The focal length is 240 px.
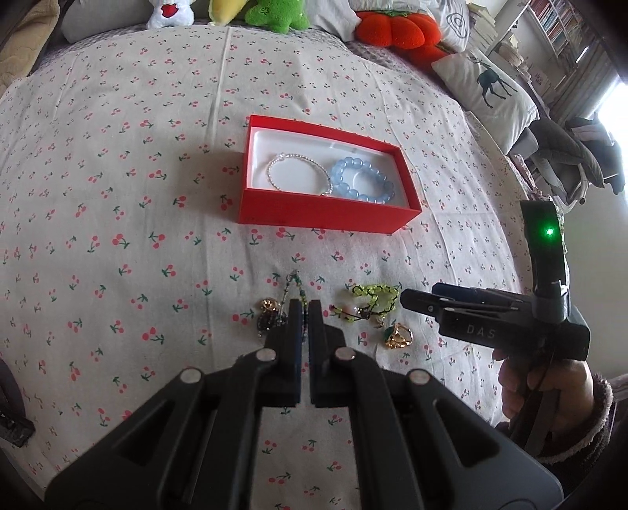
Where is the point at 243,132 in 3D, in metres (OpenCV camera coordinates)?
(-0.072, -0.137, 0.258)

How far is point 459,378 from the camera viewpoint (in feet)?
0.698

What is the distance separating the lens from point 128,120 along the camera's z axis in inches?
8.21

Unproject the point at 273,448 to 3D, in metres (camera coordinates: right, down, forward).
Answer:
(-0.023, 0.159, 0.140)

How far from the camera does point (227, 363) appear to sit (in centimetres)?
16.5

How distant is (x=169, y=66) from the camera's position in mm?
248

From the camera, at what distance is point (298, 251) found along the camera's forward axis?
228mm

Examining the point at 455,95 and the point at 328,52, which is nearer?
the point at 328,52

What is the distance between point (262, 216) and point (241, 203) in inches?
1.10

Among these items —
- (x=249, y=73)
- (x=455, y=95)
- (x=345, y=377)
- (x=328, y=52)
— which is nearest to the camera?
(x=345, y=377)

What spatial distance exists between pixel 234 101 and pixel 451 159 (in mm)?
424

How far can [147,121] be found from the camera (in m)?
0.217

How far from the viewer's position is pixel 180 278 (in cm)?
17.7

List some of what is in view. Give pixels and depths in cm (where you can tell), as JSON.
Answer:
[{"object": "red box", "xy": [325, 214], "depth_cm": 22.0}, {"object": "silver bead bracelet", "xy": [298, 174]}, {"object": "yellow-green bracelet", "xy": [373, 300]}, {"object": "gold ring", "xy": [398, 336]}, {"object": "blue bead bracelet", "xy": [362, 182]}, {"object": "green-bead bracelet", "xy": [294, 288]}]

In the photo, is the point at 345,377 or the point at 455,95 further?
the point at 455,95

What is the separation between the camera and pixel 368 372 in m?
0.068

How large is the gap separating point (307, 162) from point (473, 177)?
0.409m

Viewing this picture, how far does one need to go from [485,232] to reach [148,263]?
1.633 feet
